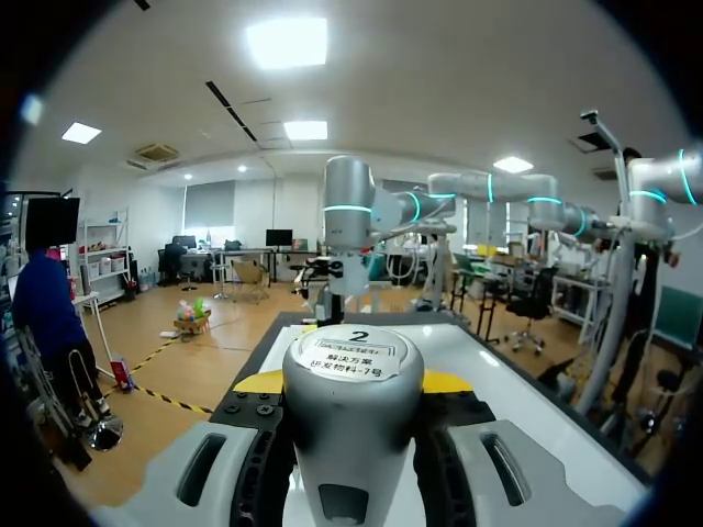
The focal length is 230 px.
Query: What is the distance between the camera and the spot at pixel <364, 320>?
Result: around 0.82 meters
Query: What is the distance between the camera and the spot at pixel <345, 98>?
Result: around 2.07 meters
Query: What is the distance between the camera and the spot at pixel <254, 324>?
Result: around 2.66 meters
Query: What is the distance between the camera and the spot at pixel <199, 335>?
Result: around 2.12 meters
